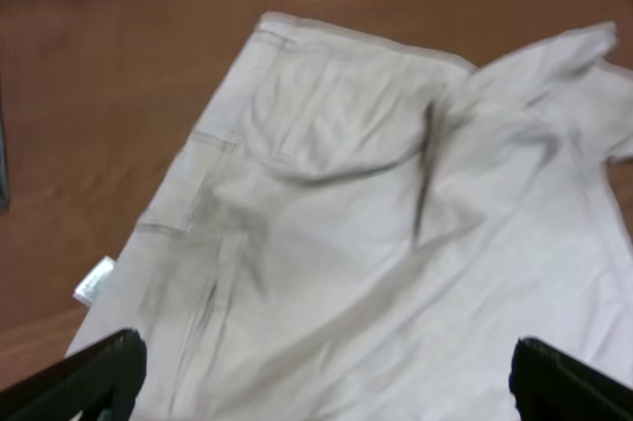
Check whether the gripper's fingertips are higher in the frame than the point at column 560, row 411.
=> yes
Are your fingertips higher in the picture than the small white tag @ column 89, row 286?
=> no
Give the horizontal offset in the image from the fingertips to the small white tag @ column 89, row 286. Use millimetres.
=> left by 202 mm
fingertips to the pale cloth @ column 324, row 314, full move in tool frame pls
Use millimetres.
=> left by 6 mm; down by 149 mm; forward by 186 mm
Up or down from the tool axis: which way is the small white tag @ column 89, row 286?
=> down
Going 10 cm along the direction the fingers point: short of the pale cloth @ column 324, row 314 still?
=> yes
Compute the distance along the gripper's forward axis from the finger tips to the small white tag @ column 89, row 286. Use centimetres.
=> ~19.0 cm
